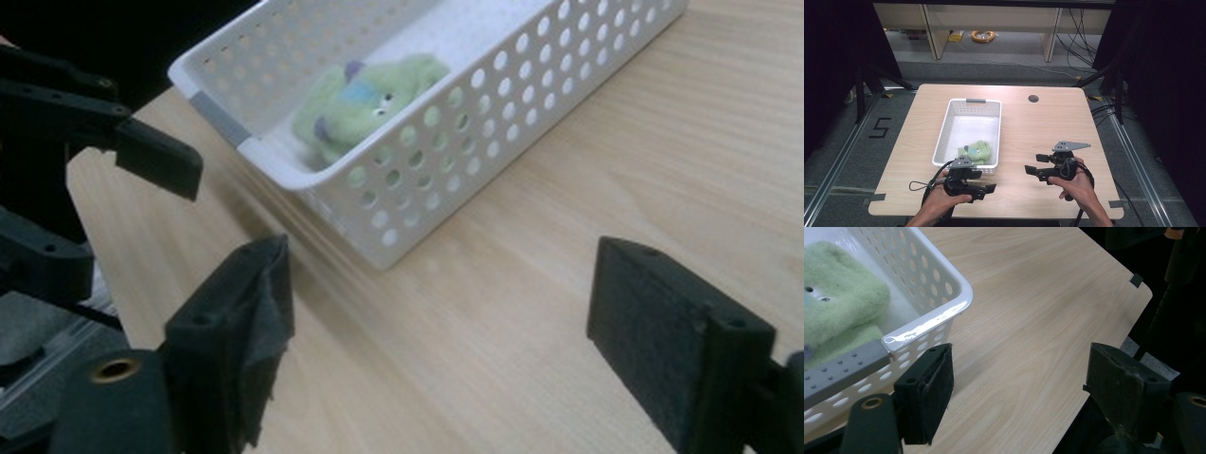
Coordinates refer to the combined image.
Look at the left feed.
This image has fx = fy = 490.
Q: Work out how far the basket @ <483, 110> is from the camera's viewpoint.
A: 9.5 in or so.
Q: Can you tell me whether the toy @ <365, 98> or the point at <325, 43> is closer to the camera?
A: The toy @ <365, 98>, I think.
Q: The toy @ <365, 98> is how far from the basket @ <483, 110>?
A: About 3.2 in, straight-line.
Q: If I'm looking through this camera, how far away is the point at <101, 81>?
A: It's roughly 8.8 in from the lens.
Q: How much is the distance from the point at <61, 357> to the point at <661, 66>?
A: About 57.7 in.
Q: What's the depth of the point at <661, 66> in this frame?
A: 11.5 in or so.
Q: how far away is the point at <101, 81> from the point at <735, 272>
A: Estimated: 11.5 in.
